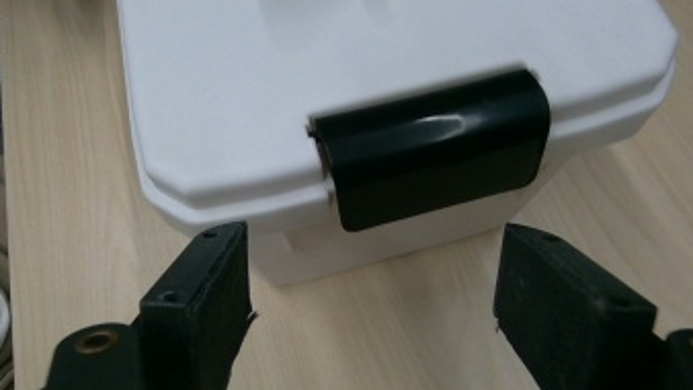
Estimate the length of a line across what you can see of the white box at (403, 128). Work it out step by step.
True size: about 16.4 cm
Edge pixels: (132, 128), (638, 128)
Size in the image = 638 - 132 = 506 px
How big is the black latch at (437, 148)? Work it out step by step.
True size: about 6.6 cm
Edge pixels: (333, 175), (548, 121)
Size in the image = sqrt((548 - 333)^2 + (175 - 121)^2) = 222 px
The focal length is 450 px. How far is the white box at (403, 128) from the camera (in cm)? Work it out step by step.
Depth = focal length * true size / size in the image = 450 * 16.4 / 506 = 14.6 cm
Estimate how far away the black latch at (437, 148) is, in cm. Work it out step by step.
Depth = focal length * true size / size in the image = 450 * 6.6 / 222 = 13.4 cm
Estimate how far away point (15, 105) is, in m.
0.323
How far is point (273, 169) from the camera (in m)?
0.130
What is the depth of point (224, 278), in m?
0.081
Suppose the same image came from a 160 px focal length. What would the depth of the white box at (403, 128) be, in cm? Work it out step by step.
Depth = focal length * true size / size in the image = 160 * 16.4 / 506 = 5.2 cm
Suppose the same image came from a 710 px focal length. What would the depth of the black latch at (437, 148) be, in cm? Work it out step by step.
Depth = focal length * true size / size in the image = 710 * 6.6 / 222 = 21.1 cm
